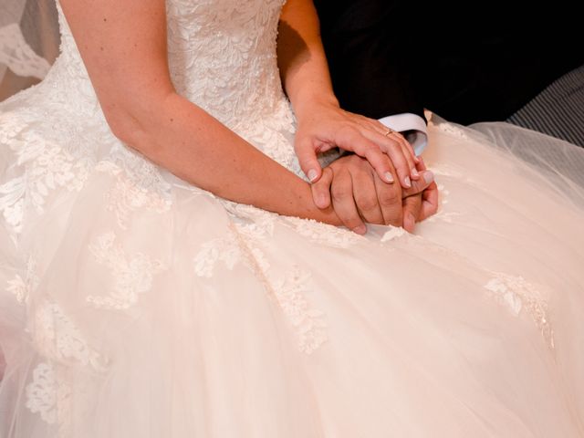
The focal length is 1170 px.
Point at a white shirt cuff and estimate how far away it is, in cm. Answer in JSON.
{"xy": [410, 127], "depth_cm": 146.5}
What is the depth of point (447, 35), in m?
1.821
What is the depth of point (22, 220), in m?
1.210
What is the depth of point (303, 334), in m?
1.123
